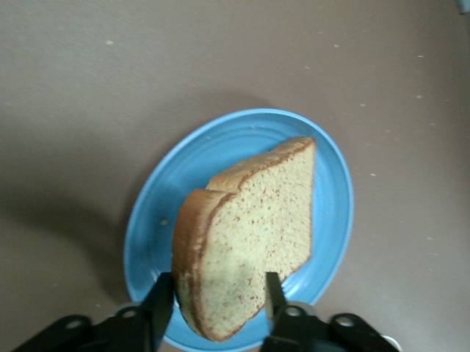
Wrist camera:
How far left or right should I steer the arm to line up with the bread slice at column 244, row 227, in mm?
Approximately 14 mm right.
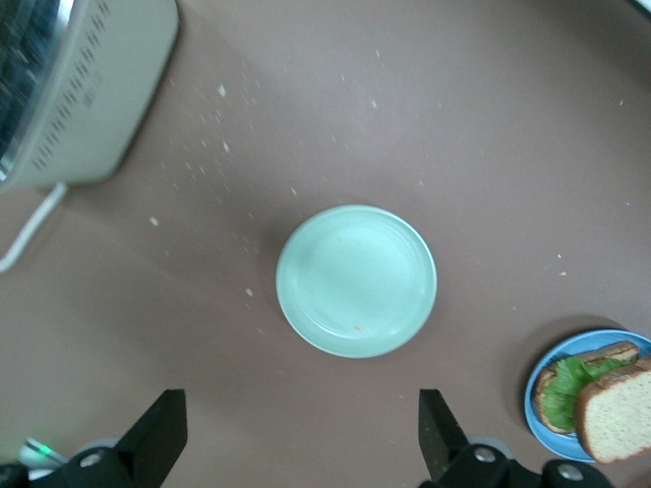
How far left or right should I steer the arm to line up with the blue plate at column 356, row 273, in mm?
Approximately 45 mm right.
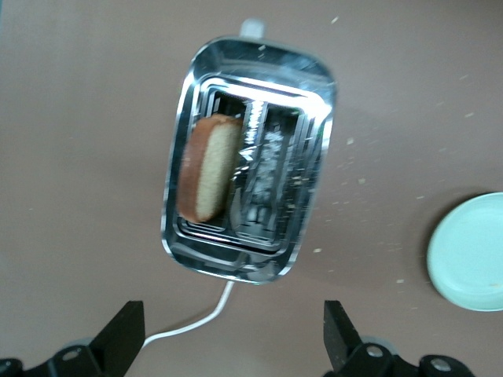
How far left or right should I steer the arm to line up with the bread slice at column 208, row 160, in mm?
Approximately 30 mm left.
